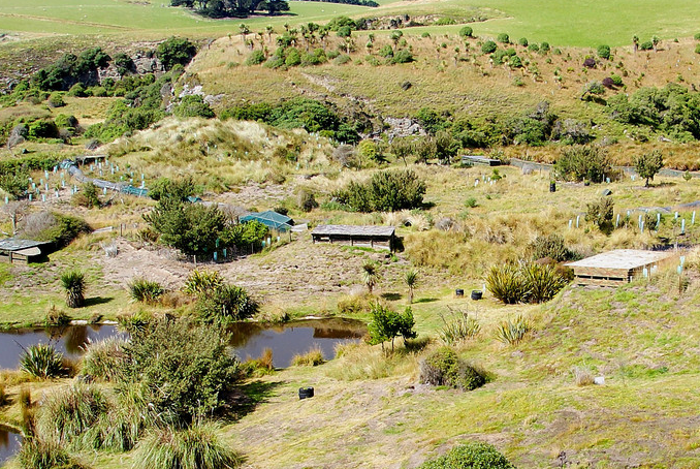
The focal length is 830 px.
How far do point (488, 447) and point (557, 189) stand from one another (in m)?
31.2

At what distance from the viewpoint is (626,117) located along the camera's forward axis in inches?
2428

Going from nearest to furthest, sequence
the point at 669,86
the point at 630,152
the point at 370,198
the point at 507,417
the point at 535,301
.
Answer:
the point at 507,417 → the point at 535,301 → the point at 370,198 → the point at 630,152 → the point at 669,86

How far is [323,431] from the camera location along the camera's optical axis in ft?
56.3

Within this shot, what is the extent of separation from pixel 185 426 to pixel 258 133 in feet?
128

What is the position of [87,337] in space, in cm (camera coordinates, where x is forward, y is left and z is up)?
(2912, 866, -356)

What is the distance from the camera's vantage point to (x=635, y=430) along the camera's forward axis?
1290 cm

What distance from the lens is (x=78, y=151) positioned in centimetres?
5864

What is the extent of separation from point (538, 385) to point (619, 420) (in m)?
3.57

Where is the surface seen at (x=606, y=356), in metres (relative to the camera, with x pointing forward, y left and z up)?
(17.87, -5.74, -2.71)

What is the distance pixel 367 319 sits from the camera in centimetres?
2660

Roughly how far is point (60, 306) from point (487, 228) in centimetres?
1668

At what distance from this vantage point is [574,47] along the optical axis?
78.0 meters

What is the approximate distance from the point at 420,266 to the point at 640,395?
60.9 ft

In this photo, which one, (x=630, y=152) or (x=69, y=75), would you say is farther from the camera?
(x=69, y=75)

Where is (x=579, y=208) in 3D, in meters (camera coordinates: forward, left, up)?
(34.68, -9.74, 1.11)

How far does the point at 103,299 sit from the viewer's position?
107 feet

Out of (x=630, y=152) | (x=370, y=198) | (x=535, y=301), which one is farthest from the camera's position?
(x=630, y=152)

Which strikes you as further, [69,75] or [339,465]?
[69,75]

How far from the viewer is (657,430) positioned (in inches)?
501

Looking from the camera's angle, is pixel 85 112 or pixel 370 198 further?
pixel 85 112

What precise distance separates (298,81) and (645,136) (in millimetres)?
28945

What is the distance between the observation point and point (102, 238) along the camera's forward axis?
125ft
